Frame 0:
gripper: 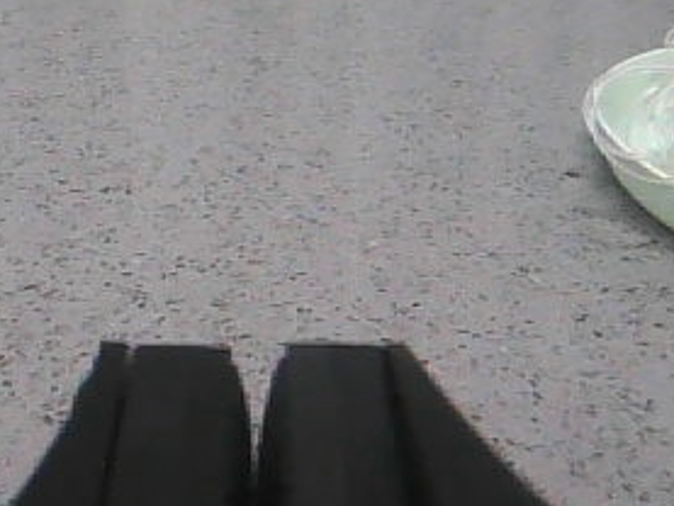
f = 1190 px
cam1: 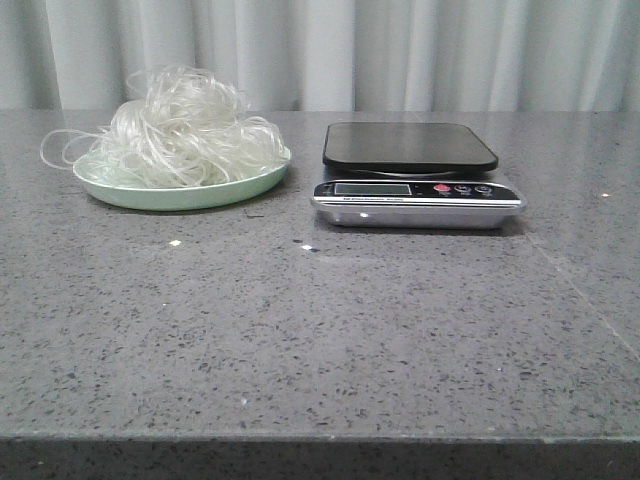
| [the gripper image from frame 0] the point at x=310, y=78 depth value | 44.4 cm |
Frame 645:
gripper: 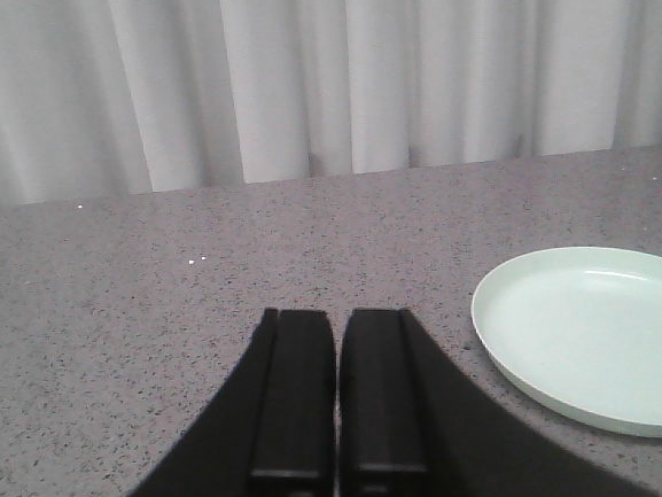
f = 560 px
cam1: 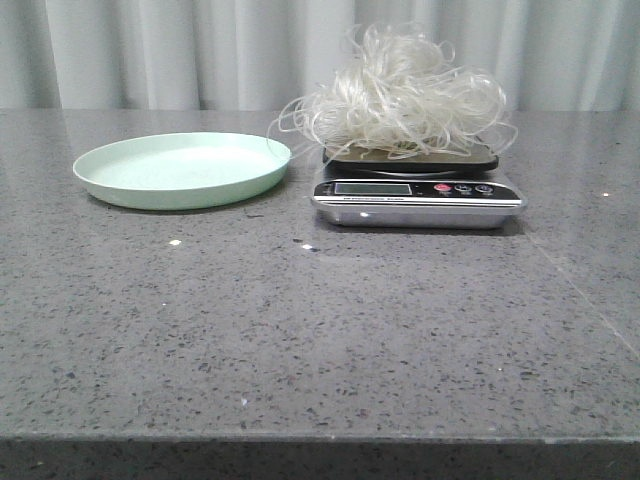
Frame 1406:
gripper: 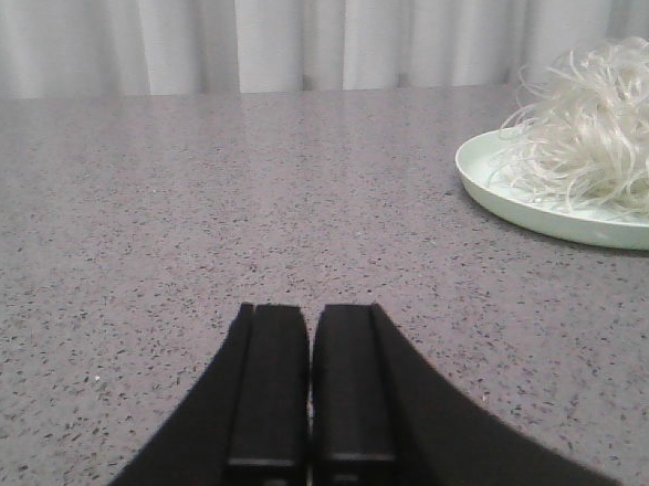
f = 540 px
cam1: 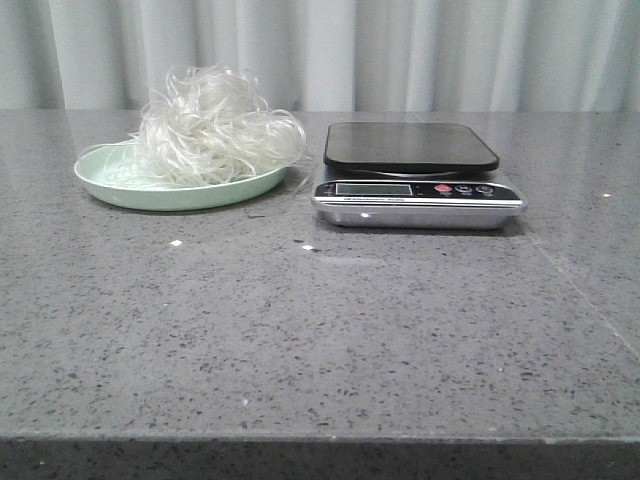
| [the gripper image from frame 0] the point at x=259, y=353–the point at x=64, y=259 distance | 6.5 cm |
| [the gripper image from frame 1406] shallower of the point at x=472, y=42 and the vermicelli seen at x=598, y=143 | The vermicelli seen at x=598, y=143 |
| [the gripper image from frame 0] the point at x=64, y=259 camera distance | 31.0 cm |
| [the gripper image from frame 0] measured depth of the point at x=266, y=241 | 32.7 cm |
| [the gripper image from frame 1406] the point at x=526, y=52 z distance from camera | 69.0 cm |
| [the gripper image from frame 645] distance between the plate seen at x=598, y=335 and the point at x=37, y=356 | 40.2 cm |
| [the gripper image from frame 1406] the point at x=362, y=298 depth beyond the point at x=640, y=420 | 7.0 cm |
